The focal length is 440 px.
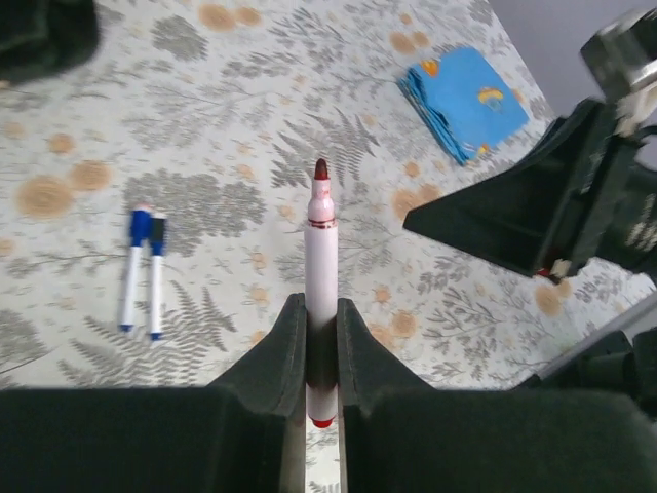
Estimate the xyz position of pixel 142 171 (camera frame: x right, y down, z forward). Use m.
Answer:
(-0.174, -0.070, 0.413)

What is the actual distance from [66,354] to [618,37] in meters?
0.42

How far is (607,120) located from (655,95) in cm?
4.9

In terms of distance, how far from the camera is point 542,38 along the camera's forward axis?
75.2cm

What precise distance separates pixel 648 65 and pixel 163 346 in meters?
0.38

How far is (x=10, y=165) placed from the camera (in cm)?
37.0

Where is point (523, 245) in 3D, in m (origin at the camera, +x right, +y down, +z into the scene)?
(0.113, 0.000, 0.255)

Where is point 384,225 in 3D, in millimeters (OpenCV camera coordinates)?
(63, -24, 499)

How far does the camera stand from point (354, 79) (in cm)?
56.4

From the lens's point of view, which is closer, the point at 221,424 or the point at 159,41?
the point at 221,424

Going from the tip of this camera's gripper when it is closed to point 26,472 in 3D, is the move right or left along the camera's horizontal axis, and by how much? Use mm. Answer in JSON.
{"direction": "left", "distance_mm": 20}

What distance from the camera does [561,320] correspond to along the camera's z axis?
553mm

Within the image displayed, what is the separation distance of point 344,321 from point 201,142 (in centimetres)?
37.7

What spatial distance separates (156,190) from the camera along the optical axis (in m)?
0.41

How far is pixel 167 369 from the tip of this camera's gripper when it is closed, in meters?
0.26

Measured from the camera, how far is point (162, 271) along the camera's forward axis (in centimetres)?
38.7

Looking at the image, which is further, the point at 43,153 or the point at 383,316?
the point at 383,316

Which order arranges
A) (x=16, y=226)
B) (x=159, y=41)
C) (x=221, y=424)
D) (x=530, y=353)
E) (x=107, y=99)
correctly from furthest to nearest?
(x=530, y=353) > (x=159, y=41) > (x=107, y=99) > (x=16, y=226) > (x=221, y=424)

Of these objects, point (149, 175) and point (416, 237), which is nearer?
point (149, 175)

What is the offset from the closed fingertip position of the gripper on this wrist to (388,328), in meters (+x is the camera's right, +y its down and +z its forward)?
(0.063, 0.064, 0.305)

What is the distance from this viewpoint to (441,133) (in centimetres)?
57.6

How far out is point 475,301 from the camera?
0.51 m

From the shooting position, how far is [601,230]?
0.761 feet

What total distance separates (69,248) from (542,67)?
2.540ft

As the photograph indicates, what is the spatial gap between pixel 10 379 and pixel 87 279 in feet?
0.29

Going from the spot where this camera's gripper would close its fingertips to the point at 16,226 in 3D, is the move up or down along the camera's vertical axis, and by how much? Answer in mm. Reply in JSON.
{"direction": "up", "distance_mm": 36}

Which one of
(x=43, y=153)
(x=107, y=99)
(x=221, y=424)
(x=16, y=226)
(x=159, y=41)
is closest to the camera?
(x=221, y=424)
